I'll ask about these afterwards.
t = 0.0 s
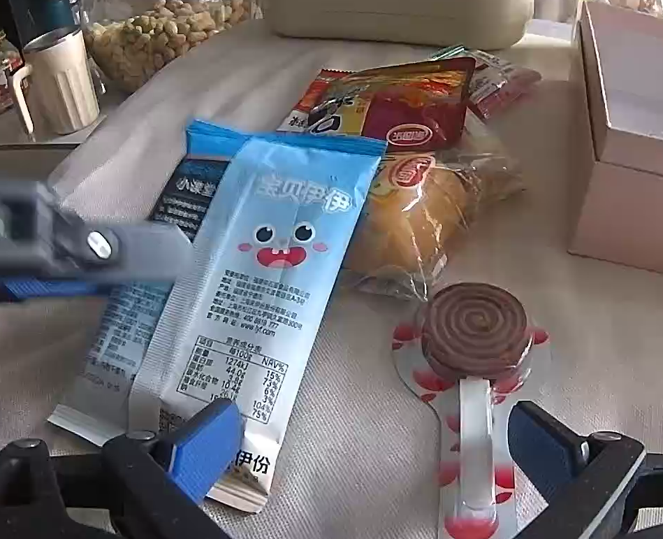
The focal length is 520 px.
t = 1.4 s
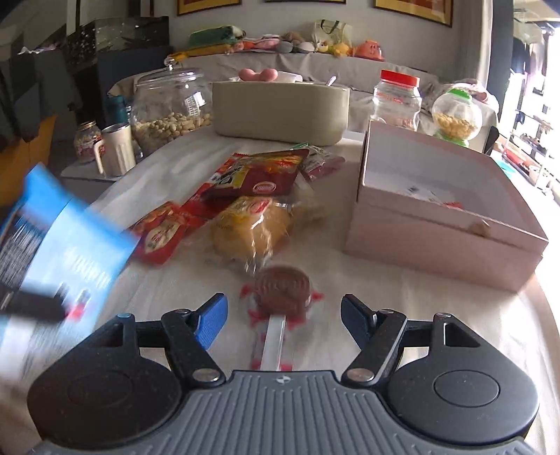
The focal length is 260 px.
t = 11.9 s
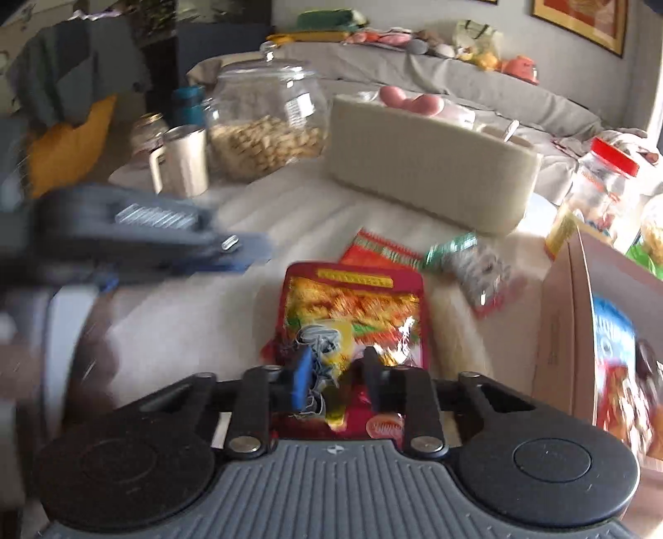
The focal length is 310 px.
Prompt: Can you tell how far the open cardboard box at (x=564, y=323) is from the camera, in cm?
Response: about 16.8 centimetres

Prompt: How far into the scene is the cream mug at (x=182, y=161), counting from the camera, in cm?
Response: about 50.0 centimetres

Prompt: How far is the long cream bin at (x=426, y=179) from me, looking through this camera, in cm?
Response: about 28.6 centimetres

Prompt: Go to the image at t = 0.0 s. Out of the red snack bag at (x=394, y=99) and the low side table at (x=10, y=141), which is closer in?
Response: the red snack bag

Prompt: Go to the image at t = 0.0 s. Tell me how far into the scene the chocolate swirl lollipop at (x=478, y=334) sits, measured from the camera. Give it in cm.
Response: about 18.0 centimetres

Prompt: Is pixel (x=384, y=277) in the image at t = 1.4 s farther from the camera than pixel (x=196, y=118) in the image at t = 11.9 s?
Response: no

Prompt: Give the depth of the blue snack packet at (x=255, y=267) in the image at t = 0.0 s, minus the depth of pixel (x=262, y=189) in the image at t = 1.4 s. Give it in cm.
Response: -6.3 centimetres

